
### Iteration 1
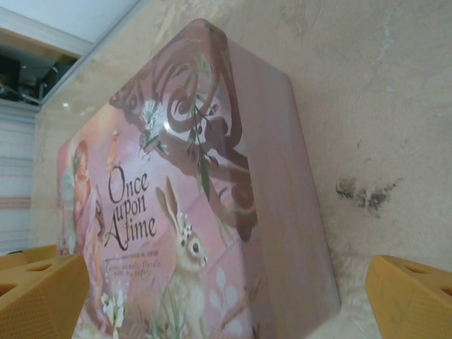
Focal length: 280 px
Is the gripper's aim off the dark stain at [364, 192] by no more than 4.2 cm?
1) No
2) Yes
1


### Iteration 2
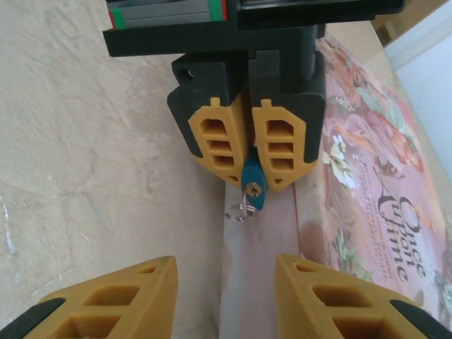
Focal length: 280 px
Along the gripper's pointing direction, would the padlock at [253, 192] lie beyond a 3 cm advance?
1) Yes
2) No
1

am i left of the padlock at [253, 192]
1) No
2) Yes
2


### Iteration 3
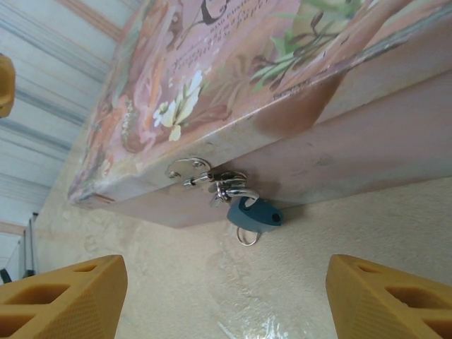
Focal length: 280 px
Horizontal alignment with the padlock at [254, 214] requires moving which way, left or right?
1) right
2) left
1


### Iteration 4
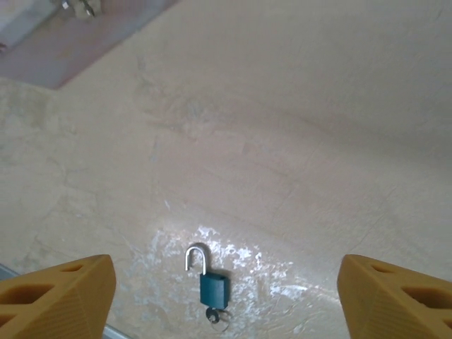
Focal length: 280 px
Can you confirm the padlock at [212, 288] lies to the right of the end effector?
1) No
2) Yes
1

